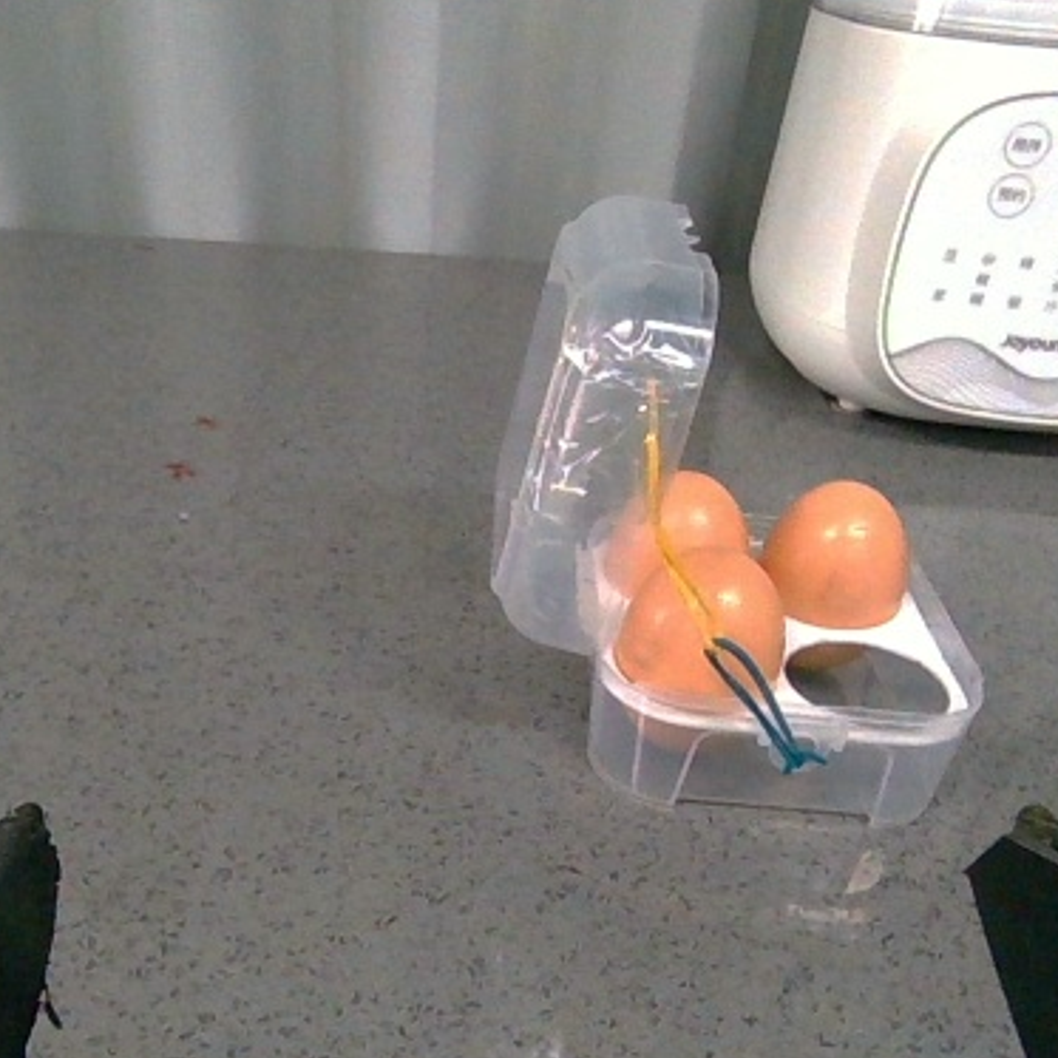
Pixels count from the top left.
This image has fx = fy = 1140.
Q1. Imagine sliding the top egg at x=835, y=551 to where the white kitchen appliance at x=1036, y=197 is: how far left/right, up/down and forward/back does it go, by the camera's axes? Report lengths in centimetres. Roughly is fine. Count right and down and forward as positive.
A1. [+13, -15, +13]

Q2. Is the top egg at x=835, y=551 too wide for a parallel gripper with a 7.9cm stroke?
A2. No.

